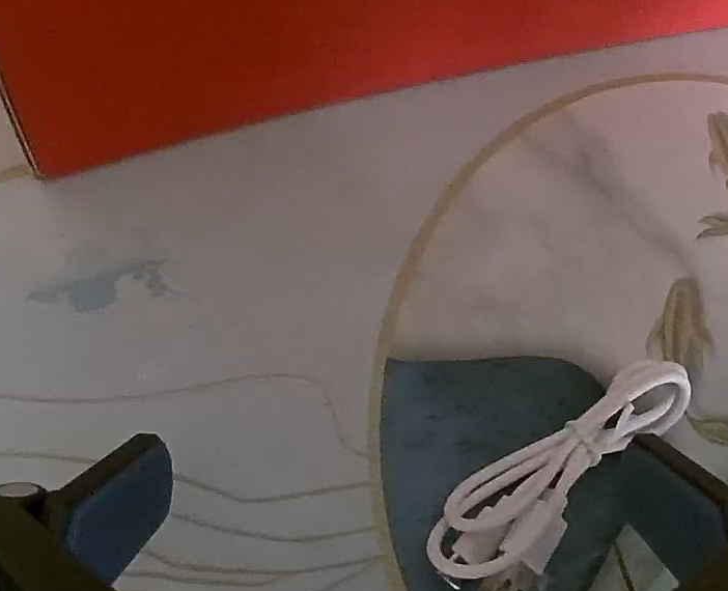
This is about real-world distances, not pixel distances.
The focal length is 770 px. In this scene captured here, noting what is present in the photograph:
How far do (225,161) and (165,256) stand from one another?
0.032 meters

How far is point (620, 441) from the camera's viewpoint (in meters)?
0.177

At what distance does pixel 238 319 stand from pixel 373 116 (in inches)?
2.83

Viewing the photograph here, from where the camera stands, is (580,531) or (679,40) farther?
(679,40)

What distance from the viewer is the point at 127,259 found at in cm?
18.6

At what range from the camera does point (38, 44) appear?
14.2cm

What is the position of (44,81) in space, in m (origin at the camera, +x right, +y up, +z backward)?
(-0.071, 0.046, -0.153)

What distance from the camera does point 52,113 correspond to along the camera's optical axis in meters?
0.165

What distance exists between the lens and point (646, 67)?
233 millimetres

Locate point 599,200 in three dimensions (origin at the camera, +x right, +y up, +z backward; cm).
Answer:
(6.7, 2.7, -20.8)

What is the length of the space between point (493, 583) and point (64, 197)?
0.145 metres

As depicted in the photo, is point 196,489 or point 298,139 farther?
point 298,139

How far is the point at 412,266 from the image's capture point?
0.193 m

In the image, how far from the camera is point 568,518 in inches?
6.67

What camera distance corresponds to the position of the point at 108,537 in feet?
0.339

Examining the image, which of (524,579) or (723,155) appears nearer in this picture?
(524,579)

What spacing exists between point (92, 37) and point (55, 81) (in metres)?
0.016
